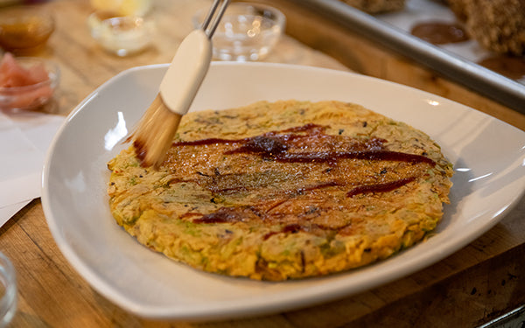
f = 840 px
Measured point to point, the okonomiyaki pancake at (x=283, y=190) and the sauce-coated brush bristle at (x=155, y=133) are 8 centimeters apart.
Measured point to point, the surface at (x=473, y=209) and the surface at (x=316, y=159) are 10 centimeters apart.
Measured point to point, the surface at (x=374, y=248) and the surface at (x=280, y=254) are 5 centimeters apart.
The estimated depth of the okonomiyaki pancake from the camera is 47 centimeters.
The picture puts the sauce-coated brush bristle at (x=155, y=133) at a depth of 48 centimeters.
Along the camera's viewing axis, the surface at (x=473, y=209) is 46 centimeters out.
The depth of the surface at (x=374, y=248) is 42 centimeters.
